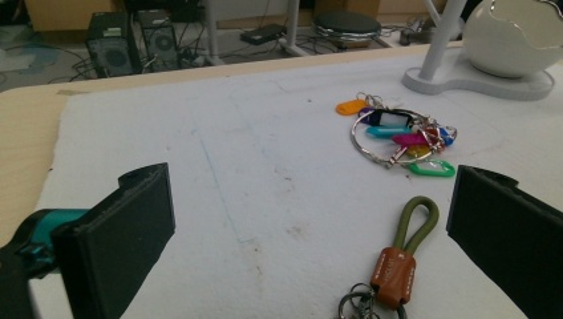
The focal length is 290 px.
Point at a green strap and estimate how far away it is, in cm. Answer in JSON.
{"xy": [422, 201], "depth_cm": 23.6}
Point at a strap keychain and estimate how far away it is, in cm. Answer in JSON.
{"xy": [388, 289], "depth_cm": 17.2}
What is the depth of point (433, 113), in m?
0.362
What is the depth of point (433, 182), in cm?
26.4
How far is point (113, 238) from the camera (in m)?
0.060
